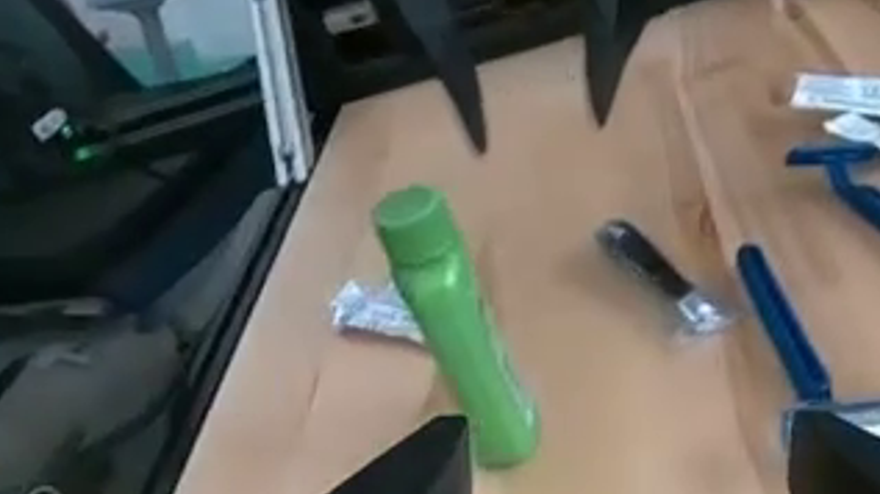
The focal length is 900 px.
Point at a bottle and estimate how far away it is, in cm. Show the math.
Pixel: (453, 328)
Endpoints: (426, 340), (490, 313)
Apparent size = sqrt((490 - 426)**2 + (340 - 313)**2) = 69 px
Physical size ~ 2.1 cm
Distance = focal length * physical size / apparent size = 900 * 2.1 / 69 = 27.4 cm
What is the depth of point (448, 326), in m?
0.268
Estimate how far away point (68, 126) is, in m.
0.678
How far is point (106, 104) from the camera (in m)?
0.706
